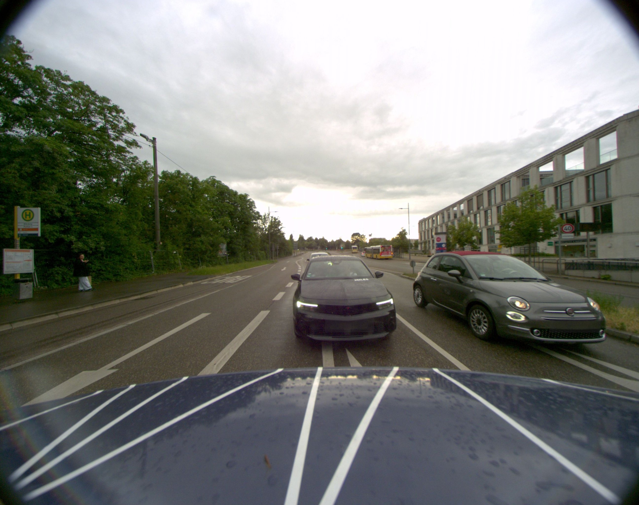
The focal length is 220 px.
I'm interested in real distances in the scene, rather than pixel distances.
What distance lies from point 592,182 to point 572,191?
278 cm

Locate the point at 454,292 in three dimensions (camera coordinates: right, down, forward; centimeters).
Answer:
(268, 75, 450)

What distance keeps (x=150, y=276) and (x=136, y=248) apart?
10.2ft

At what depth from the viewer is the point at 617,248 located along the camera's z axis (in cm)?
2429

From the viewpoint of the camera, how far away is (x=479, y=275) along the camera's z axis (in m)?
5.12

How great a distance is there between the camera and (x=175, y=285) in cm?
1239

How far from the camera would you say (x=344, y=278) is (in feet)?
18.1

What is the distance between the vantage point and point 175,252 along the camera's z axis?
67.4 ft

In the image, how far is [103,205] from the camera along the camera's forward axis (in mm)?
12482

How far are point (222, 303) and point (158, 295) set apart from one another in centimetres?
491

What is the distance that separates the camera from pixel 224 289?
11.6 metres

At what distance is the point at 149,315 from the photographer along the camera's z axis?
6.85 meters

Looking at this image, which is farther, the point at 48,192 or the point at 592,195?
the point at 592,195

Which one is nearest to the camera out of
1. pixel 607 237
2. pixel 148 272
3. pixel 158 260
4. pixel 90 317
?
pixel 90 317

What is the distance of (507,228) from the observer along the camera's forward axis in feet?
62.5

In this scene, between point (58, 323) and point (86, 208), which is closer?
point (58, 323)

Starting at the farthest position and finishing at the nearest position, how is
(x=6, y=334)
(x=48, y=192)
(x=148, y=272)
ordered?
(x=148, y=272) > (x=48, y=192) > (x=6, y=334)

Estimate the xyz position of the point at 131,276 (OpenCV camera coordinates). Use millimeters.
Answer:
(-12756, 1453, 15137)

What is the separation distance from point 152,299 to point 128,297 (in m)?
0.81

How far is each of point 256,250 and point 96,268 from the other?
32550 millimetres

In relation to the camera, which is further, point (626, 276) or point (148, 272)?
point (148, 272)

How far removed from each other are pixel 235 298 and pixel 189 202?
1959 cm

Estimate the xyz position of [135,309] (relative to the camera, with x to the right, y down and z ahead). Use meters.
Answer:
(-6.48, 1.90, 7.86)
